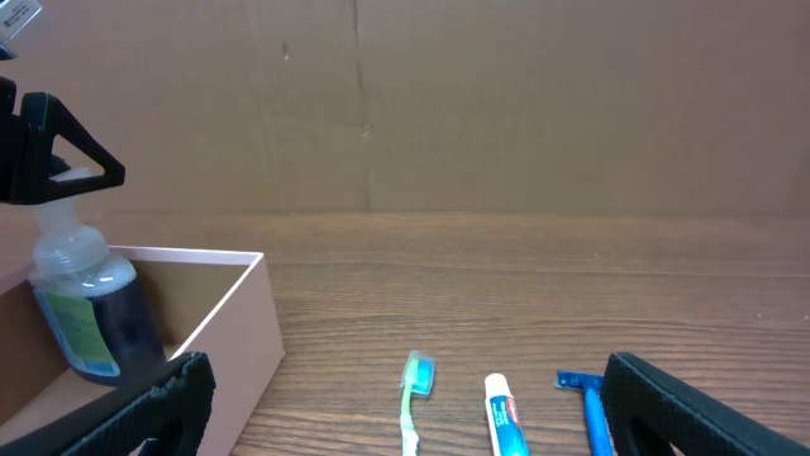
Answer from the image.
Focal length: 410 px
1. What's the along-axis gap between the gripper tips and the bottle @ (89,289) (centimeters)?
17.5 cm
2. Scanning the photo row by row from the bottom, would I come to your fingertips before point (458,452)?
no
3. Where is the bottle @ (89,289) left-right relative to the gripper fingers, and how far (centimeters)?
left by 22.6 cm
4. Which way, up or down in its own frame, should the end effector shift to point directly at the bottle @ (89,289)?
down
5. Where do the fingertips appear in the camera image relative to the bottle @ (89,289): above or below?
below
